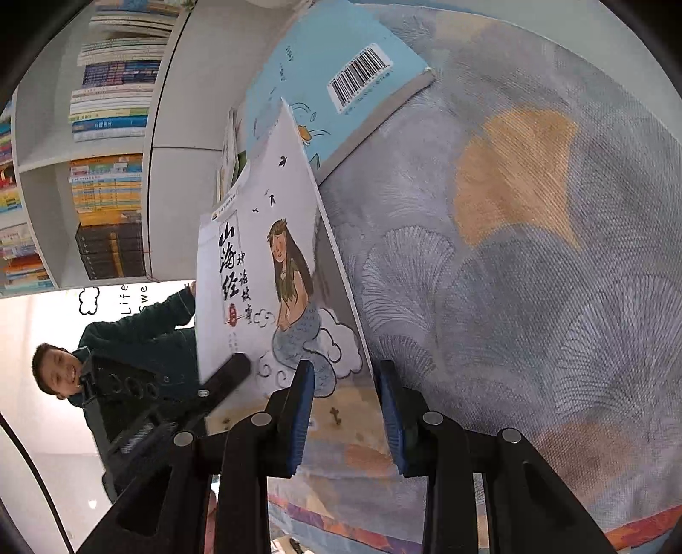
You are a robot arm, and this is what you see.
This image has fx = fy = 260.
What depth would a depth sensor at the camera report for the point at (x=369, y=171) (centimeters)? -> Roughly 13.3 cm.
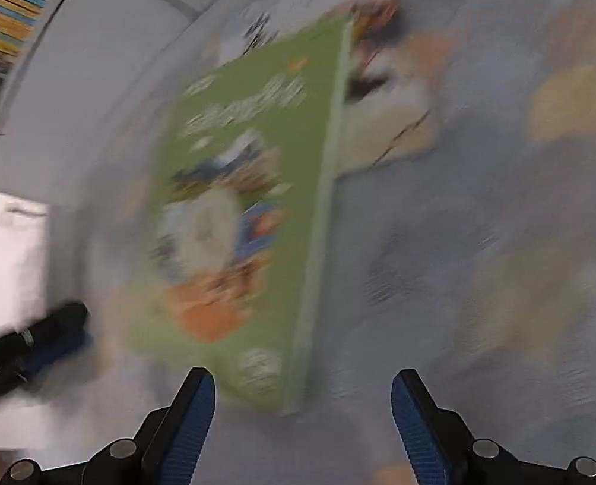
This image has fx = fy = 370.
What depth would a depth sensor at the camera report for the point at (x=463, y=435) (centimeters)? -> Roughly 7.3 cm.
